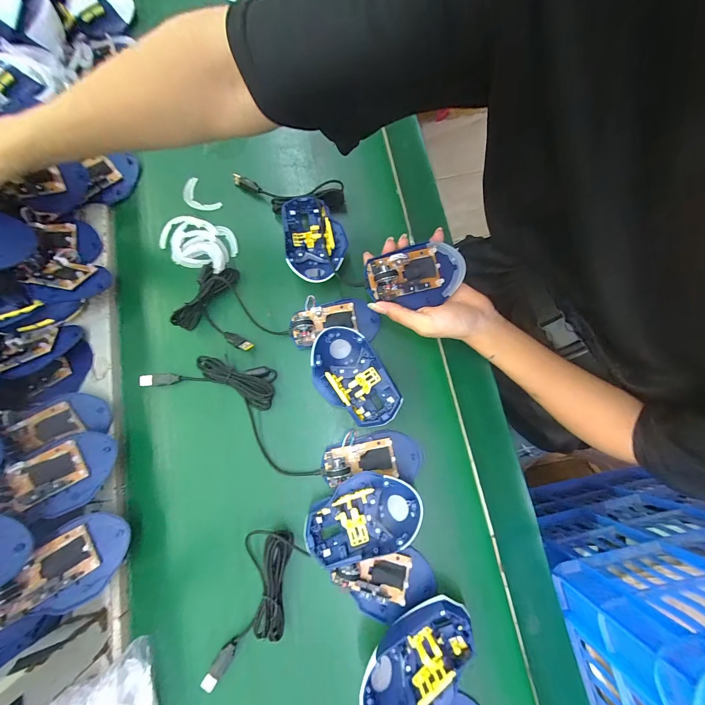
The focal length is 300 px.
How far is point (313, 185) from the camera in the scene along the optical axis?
42.1 cm

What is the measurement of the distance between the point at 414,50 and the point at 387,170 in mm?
192

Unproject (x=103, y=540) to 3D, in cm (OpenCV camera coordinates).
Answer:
(-25.3, 19.1, 30.2)

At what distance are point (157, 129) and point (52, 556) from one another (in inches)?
16.12

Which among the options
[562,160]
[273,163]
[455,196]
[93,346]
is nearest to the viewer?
[562,160]

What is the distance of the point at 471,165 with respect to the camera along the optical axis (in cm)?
119.8

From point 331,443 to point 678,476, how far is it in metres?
0.352

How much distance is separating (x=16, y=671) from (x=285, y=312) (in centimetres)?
39.4

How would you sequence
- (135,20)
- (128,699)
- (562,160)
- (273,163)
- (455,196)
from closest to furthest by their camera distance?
(562,160)
(128,699)
(273,163)
(135,20)
(455,196)

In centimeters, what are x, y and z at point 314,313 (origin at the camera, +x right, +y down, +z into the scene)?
(-4.7, -4.8, 37.3)

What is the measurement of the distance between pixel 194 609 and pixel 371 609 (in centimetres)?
19.7

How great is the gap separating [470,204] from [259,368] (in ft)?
3.914

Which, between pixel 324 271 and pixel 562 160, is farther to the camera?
pixel 324 271

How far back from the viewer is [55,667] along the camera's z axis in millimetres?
255

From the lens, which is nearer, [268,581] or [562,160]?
[562,160]

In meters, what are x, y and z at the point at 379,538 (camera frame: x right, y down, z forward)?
(0.028, 0.193, 0.310)

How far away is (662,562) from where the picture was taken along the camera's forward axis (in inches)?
12.49

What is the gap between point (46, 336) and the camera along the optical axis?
0.353 metres

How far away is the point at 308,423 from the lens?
0.362 meters

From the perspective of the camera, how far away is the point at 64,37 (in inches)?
16.77

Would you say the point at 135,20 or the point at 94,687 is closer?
the point at 94,687

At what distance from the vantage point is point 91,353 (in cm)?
37.5

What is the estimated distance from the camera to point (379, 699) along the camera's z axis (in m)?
0.279
